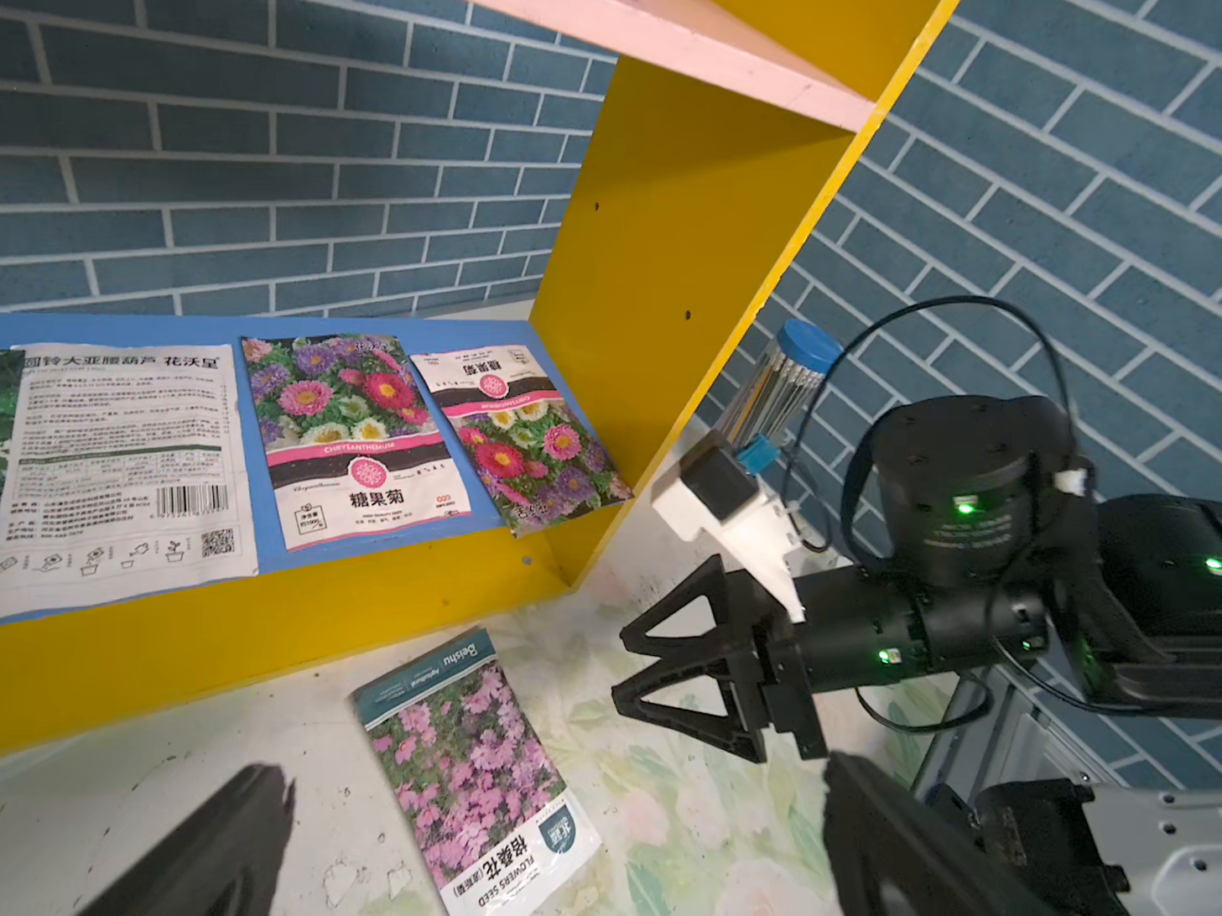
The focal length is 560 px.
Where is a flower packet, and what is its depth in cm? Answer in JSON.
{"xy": [507, 837], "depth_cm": 38.2}
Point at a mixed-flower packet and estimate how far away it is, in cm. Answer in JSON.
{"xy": [356, 452], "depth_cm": 36.5}
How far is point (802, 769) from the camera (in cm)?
49.2
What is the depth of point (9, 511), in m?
0.270
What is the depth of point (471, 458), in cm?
39.7
